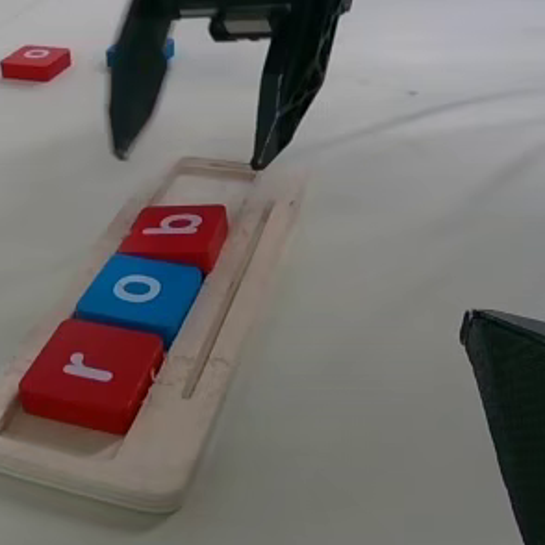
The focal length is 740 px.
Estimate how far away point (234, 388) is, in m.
0.213
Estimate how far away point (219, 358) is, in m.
0.213
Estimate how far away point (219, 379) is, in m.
0.206
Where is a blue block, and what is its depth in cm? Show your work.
Location: (136, 291)
Opposite edges: (94, 280), (190, 309)
Apparent size = √((190 - 94)² + (309 - 280)²) = 100 px
Physical size ≈ 3.2 cm
Depth = focal length · physical size / apparent size = 740 · 3.2 / 100 = 23.7 cm
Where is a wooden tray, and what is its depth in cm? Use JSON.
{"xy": [143, 468], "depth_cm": 18.1}
